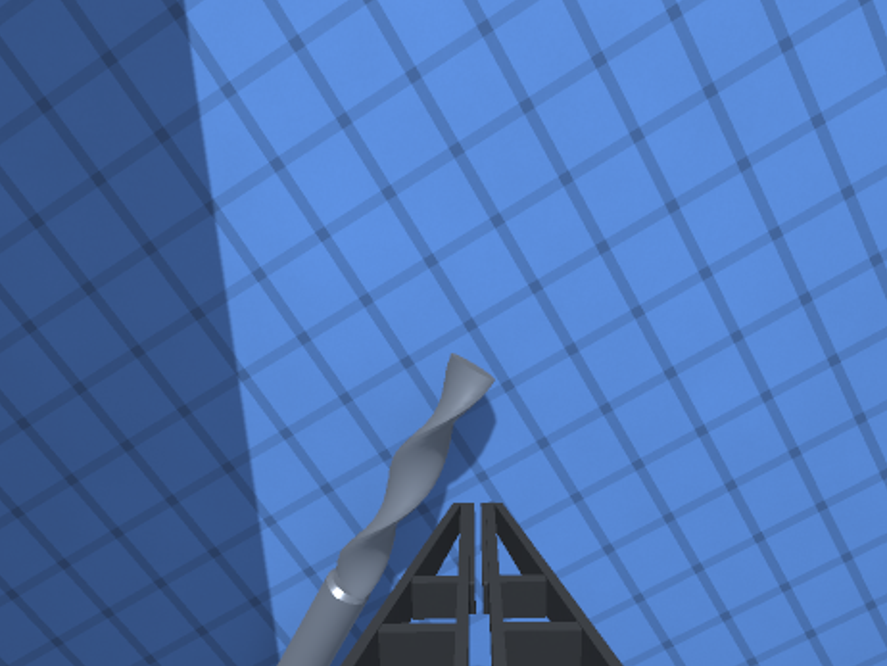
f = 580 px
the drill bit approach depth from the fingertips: 3.2 centimeters.
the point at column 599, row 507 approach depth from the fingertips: 4.4 centimeters.
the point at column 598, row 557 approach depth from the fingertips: 4.4 centimeters.
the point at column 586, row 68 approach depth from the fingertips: 4.0 centimeters.
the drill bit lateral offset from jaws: Left 2.6 centimeters.
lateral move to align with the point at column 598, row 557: Right 3.4 centimeters.
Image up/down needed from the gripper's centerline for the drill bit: Down.
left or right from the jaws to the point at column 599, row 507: Right.
